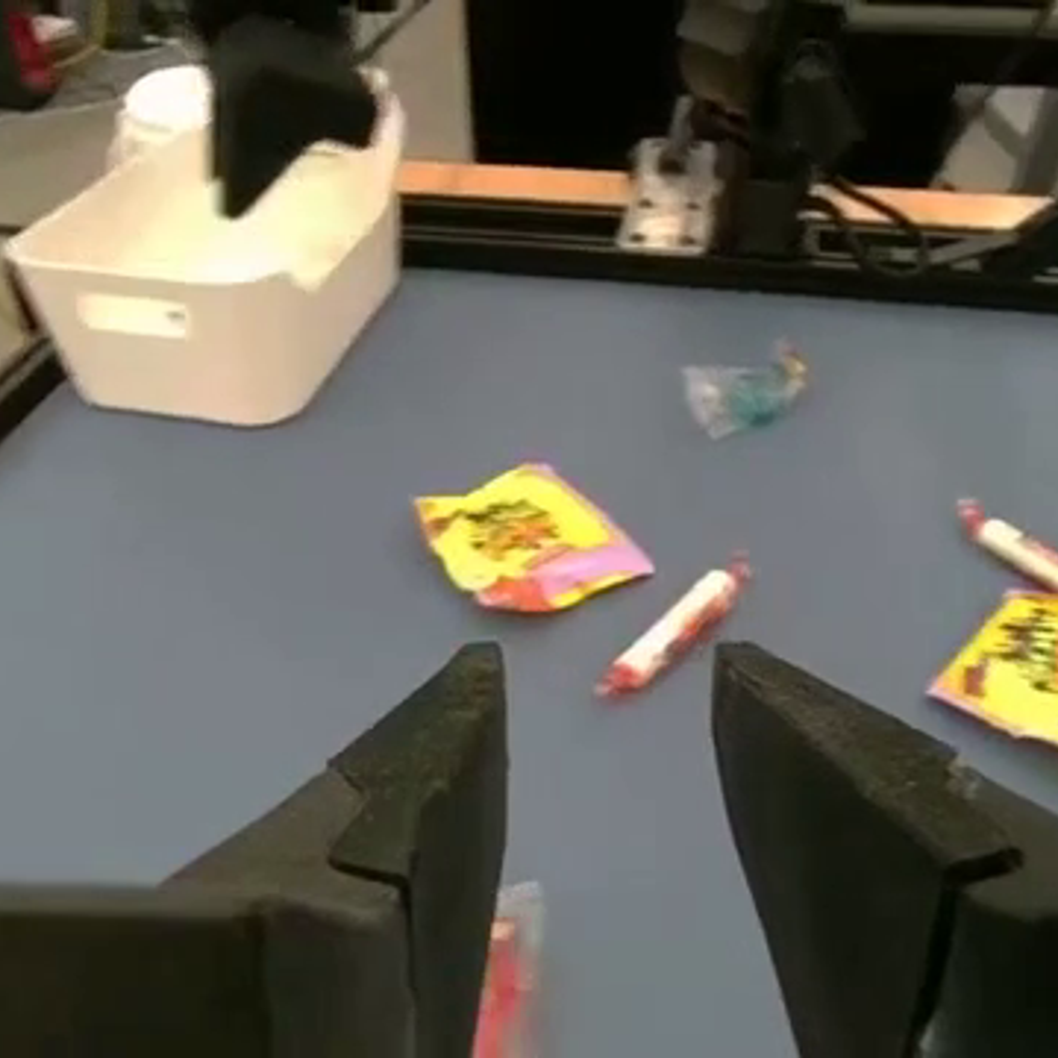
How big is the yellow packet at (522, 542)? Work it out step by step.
True size ≈ 7.2 cm
Edges: (445, 567), (605, 517)
Size in pixels = √((605 - 445)² + (567 - 517)²) = 168 px
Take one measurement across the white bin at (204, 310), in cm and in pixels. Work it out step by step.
True size ≈ 19.5 cm
Edges: (65, 362), (391, 192)
Size in pixels = √((391 - 65)² + (362 - 192)²) = 368 px
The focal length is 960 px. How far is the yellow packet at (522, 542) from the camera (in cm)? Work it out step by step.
Distance = focal length · true size / size in pixels = 960 · 7.2 / 168 = 41.1 cm
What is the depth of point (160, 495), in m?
0.428
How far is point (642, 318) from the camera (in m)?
0.542
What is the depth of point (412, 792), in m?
0.070
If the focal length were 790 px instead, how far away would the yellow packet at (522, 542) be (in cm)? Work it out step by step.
Distance = focal length · true size / size in pixels = 790 · 7.2 / 168 = 33.9 cm
